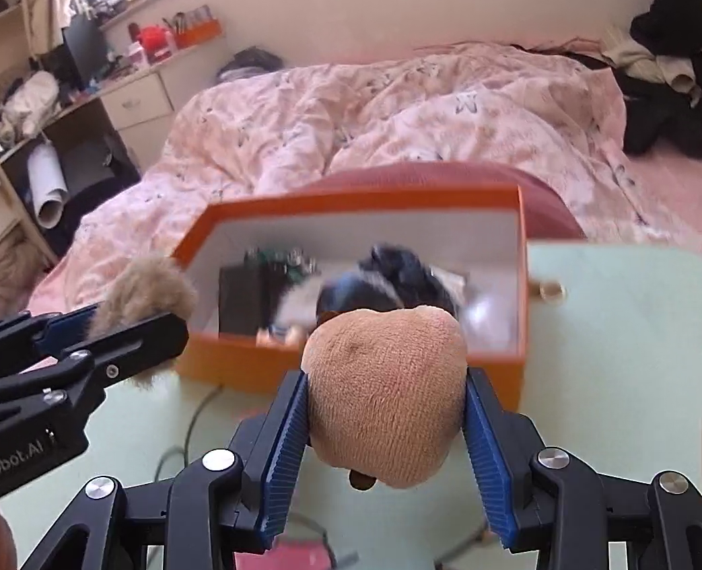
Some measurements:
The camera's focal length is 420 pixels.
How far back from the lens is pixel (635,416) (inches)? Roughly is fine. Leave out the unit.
7
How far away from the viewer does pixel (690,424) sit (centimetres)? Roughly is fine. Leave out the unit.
17
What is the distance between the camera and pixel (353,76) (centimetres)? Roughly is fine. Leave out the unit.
94
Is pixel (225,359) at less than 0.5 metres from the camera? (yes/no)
yes
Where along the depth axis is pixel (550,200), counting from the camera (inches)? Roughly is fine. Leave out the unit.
13
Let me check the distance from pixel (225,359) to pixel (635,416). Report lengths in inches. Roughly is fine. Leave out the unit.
9
